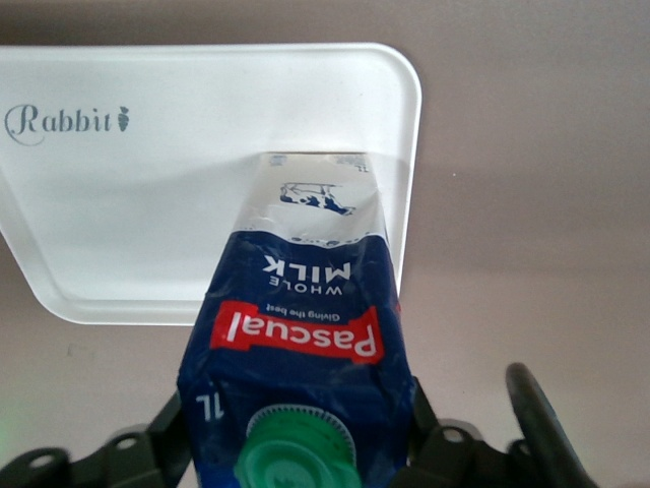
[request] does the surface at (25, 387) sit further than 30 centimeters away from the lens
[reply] yes
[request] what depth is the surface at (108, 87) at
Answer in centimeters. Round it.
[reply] Roughly 24 centimeters from the viewpoint.
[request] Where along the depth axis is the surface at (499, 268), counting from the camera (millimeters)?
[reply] Around 318 millimeters.
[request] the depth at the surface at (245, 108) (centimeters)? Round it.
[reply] 25 centimeters, roughly.
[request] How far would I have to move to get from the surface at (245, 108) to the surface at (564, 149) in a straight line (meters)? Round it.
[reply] Roughly 0.22 meters.
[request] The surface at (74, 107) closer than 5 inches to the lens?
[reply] no
